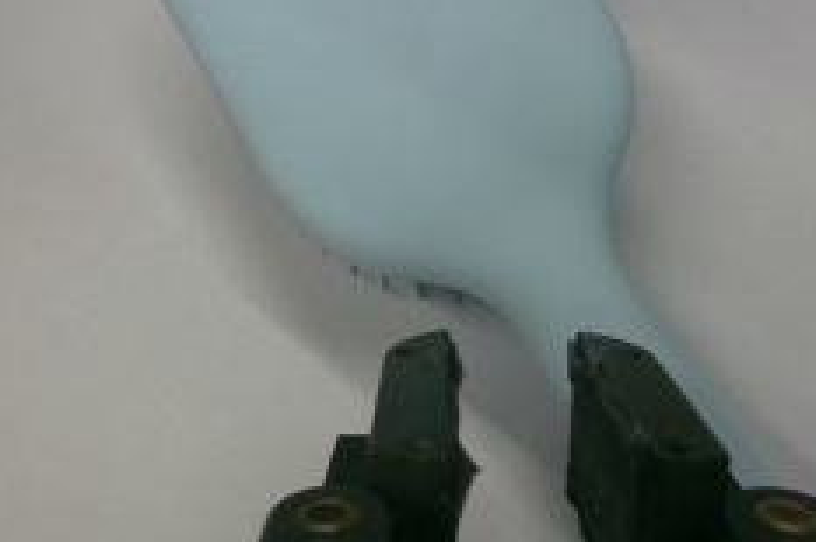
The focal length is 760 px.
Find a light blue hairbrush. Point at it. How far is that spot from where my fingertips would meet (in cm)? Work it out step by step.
Where the fingertips would meet: at (506, 393), depth ~ 11.2 cm
Light blue hairbrush: at (408, 50), depth ~ 13.4 cm
Forward = object depth - fingertip depth = 13.4 - 11.2 = 2.2 cm
Right of the fingertips ~ -1.6 cm
Down from the fingertips ~ -5.9 cm
Straight-line distance = sqrt(forward**2 + right**2 + down**2) = sqrt(2.2**2 + (-1.6)**2 + (-5.9)**2) = 6.5 cm
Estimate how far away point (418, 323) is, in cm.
16.0
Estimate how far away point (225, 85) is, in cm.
14.0
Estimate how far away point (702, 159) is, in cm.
16.3
